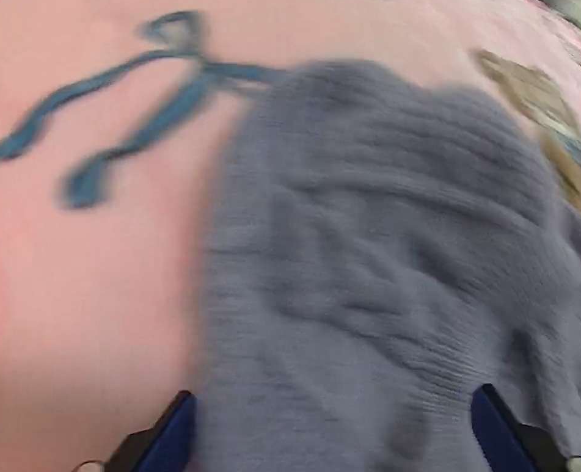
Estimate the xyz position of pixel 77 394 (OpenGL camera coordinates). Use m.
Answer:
(-0.080, -0.053, -0.112)

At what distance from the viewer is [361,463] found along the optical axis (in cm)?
11.1

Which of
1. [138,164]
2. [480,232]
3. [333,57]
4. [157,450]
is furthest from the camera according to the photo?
[333,57]

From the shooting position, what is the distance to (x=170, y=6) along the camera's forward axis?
263 mm

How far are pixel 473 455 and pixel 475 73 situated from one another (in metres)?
0.334

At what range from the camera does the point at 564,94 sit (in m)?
0.369

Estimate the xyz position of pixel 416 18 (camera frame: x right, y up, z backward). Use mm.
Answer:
(128, 249, -351)

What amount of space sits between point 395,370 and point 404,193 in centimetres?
7.1

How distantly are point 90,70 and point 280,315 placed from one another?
0.203 m

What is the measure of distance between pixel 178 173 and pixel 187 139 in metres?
0.024

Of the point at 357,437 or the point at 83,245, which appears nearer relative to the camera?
the point at 357,437

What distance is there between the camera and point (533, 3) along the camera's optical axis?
2.218ft

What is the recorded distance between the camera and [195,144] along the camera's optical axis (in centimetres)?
18.5

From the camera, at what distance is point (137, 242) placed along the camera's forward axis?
0.150 meters

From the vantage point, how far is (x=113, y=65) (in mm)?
209

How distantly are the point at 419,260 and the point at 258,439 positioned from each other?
92mm

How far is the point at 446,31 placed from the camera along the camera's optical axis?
352 millimetres

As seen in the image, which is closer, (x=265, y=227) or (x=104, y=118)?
(x=265, y=227)

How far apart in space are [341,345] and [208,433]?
5.7 cm

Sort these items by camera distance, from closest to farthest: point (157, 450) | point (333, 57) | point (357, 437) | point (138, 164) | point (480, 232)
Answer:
point (157, 450) < point (357, 437) < point (480, 232) < point (138, 164) < point (333, 57)

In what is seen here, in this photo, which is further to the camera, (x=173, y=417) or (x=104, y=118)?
(x=104, y=118)

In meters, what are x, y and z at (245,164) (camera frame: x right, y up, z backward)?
(-0.019, 0.031, -0.158)

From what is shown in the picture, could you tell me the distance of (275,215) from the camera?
0.147 metres
